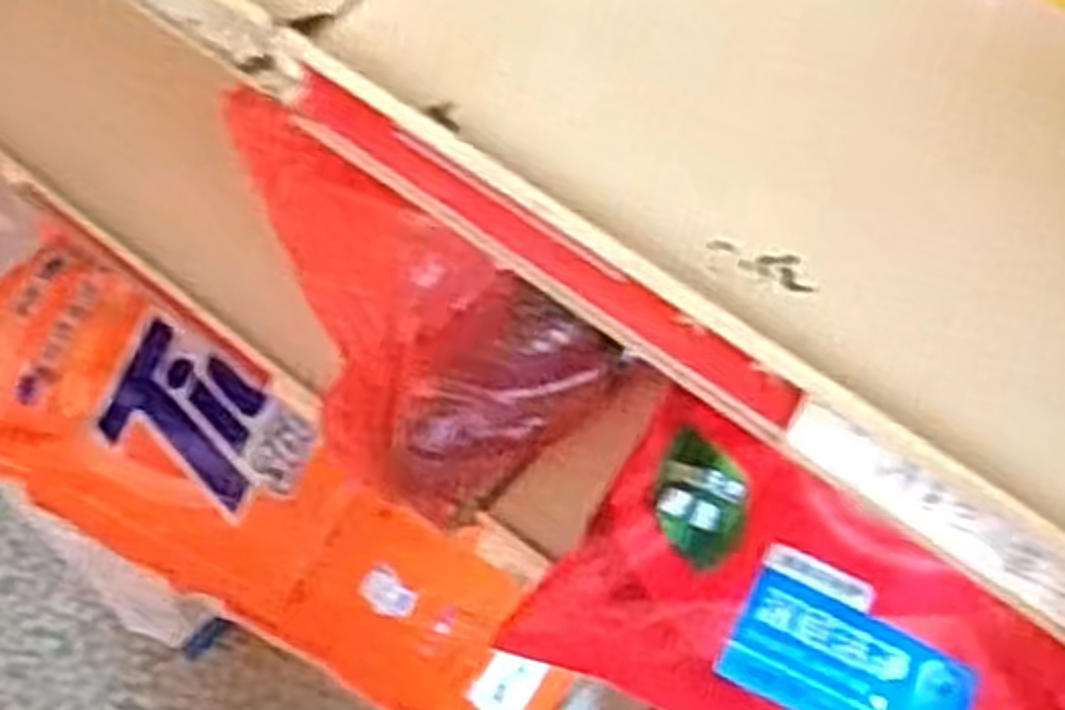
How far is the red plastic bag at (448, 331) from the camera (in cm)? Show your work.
Endpoints: (224, 105), (617, 385)
True size ≈ 24.8 cm
Apparent size = sqrt((617 - 224)^2 + (385 - 105)^2) = 483 px
Focal length ≈ 1380 px
Depth = focal length * true size / apparent size = 1380 * 24.8 / 483 = 70.9 cm
